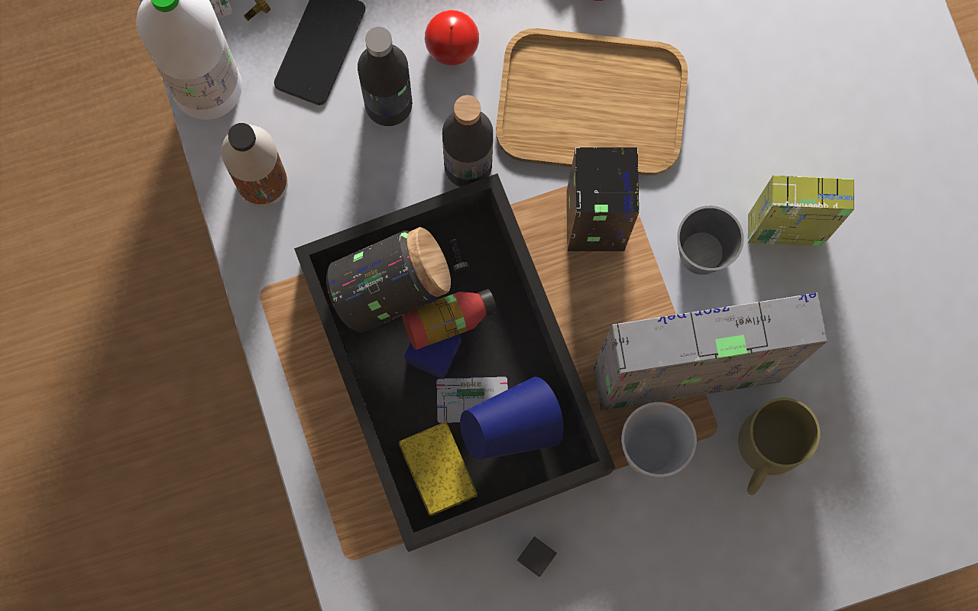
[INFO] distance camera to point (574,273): 2.1 meters
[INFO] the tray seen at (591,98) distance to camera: 2.1 meters
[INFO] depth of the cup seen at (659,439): 2.1 meters
